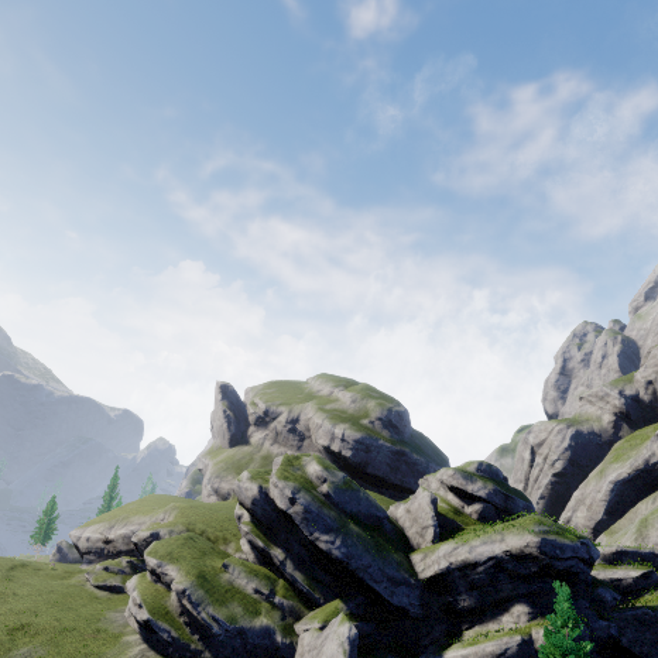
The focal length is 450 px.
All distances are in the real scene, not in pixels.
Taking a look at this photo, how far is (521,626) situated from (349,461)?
3243 cm

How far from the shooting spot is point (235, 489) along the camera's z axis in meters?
40.9

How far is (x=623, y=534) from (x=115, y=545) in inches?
2080

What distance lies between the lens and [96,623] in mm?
32348

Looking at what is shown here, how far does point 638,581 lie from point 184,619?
3321 centimetres

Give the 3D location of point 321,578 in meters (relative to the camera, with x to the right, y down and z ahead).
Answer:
(-0.76, 20.36, 35.48)

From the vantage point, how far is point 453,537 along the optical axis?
1434 inches

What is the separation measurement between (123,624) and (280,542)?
44.2 ft

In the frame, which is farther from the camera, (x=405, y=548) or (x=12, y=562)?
(x=12, y=562)

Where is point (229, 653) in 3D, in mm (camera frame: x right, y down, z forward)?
(-7086, 22948, 30171)

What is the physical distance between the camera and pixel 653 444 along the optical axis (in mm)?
58986

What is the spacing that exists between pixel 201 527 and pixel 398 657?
2234cm

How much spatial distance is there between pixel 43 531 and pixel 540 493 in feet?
269

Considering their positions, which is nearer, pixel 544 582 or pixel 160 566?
pixel 544 582

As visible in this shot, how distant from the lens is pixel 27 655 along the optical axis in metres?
27.3

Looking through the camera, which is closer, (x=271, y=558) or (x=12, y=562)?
(x=271, y=558)

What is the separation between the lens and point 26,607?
106ft

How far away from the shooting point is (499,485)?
140 ft

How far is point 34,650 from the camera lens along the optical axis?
28.0 meters

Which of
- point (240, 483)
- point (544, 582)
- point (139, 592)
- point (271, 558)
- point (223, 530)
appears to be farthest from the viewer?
point (223, 530)

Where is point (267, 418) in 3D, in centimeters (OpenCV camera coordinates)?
(-1031, 1510, 7247)

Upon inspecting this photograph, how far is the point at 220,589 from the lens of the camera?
33.3 m

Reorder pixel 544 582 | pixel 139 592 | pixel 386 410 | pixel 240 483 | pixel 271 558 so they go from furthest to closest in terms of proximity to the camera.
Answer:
pixel 386 410 > pixel 240 483 > pixel 271 558 > pixel 139 592 > pixel 544 582
